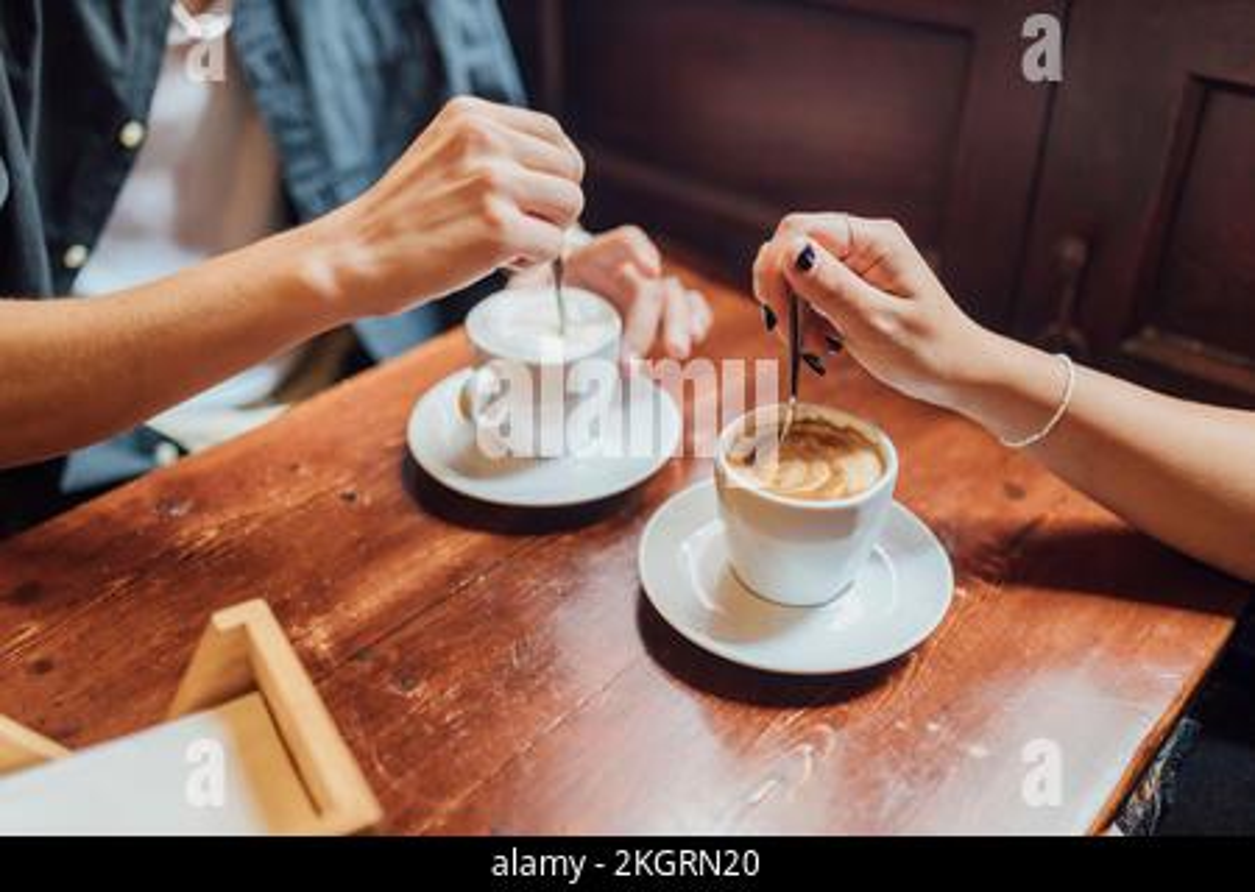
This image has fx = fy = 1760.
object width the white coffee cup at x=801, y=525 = 0.091 meters
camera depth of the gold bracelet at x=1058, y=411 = 0.886 meters
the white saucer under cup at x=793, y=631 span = 0.146 meters
